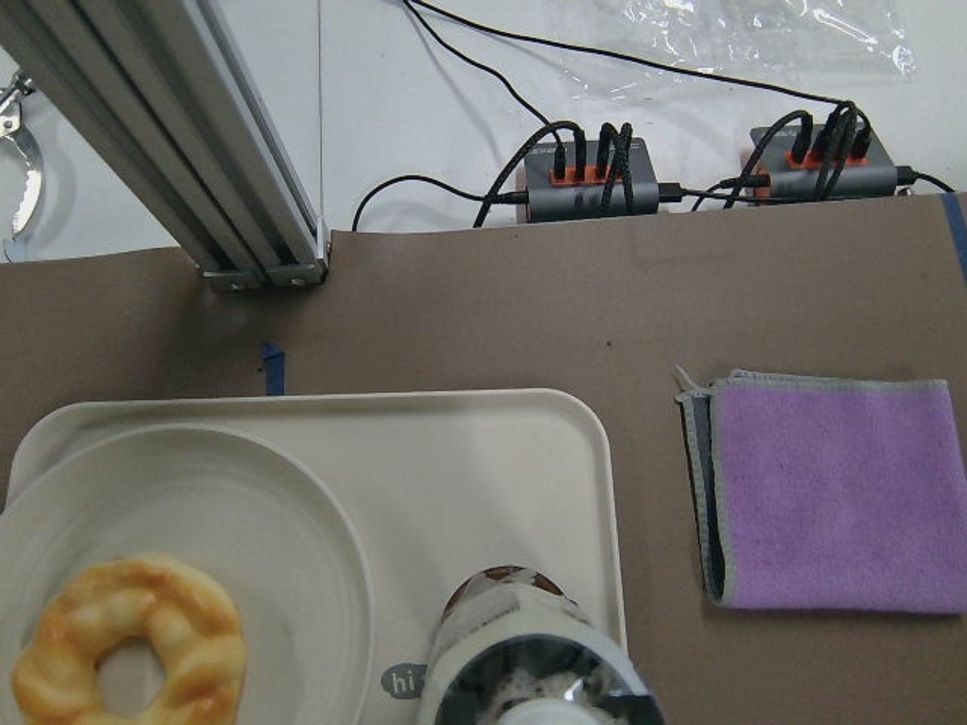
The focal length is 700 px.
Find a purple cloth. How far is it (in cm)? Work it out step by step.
Pixel: (840, 487)
Edges: (836, 381), (836, 607)
Size in pixels = 607 − 381 = 226 px
Real size ≈ 11.5 cm
Depth = focal length × real size / size in pixels = 700 × 11.5 / 226 = 35.6 cm
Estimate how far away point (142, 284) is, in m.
0.40
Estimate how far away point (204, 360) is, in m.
0.39
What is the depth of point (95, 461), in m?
0.34
